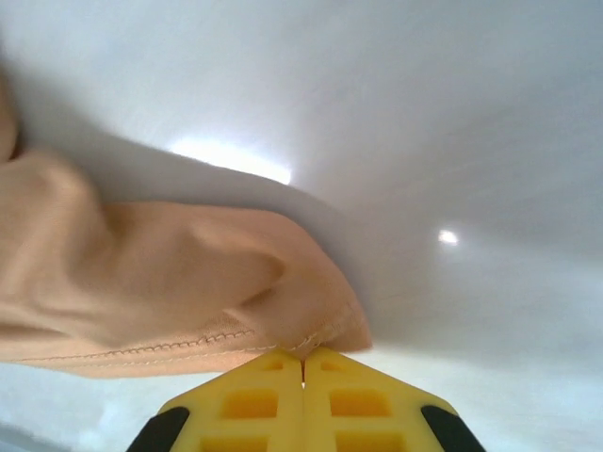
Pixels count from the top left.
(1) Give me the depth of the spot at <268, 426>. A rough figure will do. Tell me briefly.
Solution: About 58 mm from the camera.
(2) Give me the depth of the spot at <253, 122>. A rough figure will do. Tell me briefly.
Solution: About 71 mm from the camera.
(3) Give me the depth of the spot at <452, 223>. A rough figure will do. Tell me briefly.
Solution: About 73 mm from the camera.
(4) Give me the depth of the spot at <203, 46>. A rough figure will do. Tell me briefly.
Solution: About 65 mm from the camera.
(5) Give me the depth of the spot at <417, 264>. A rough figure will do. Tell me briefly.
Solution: About 80 mm from the camera.
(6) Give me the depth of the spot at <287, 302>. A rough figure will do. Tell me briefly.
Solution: About 88 mm from the camera.
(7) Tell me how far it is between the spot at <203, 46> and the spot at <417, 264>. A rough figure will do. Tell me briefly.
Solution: Best guess: 60 mm.
